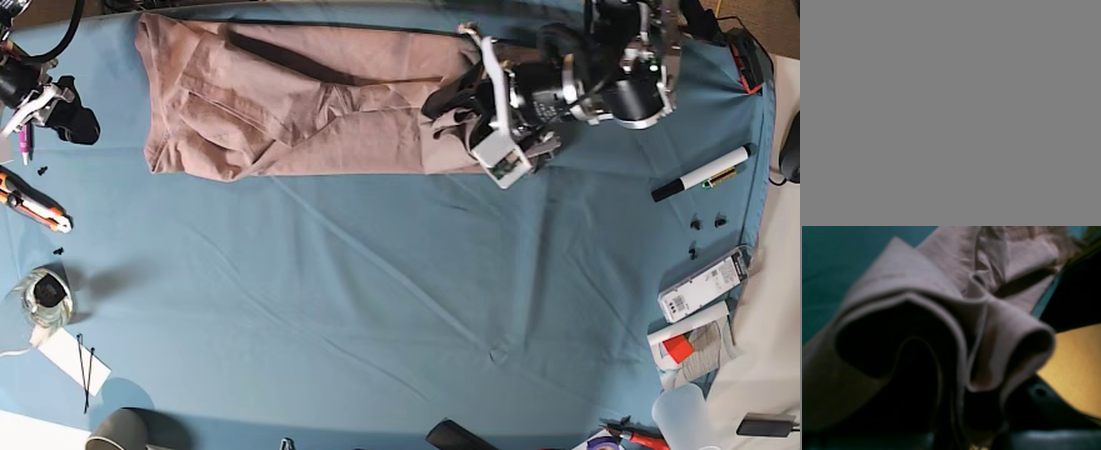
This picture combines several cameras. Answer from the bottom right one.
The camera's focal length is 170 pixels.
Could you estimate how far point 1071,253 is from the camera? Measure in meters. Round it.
~0.26 meters
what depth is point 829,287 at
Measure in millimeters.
~163 millimeters
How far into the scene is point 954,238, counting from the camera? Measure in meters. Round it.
~0.21 meters
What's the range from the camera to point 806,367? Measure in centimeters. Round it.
~13 centimeters
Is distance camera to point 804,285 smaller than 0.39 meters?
yep
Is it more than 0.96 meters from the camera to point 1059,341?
yep
